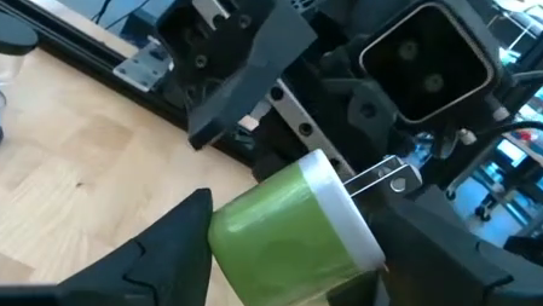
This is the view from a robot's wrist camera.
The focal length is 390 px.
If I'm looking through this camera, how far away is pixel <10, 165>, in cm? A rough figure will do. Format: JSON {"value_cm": 30}
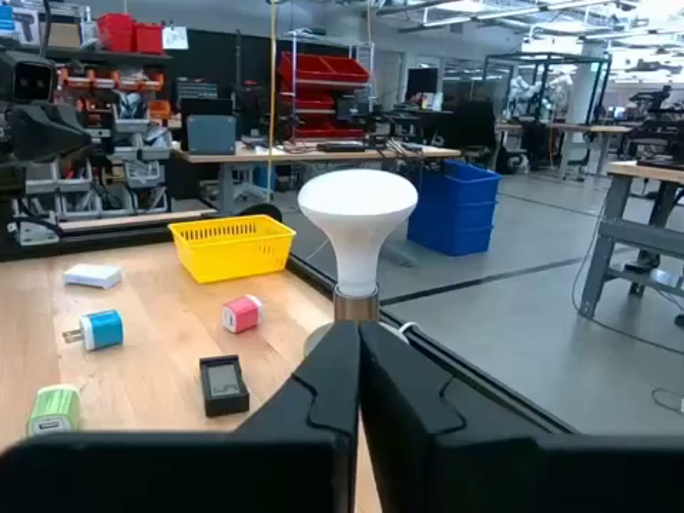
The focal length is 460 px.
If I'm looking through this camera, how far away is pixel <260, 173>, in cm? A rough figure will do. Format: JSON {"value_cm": 402}
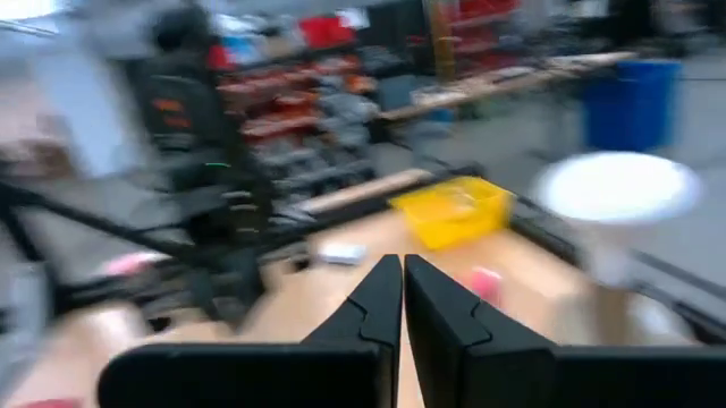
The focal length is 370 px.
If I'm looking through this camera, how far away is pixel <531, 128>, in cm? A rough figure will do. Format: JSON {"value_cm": 372}
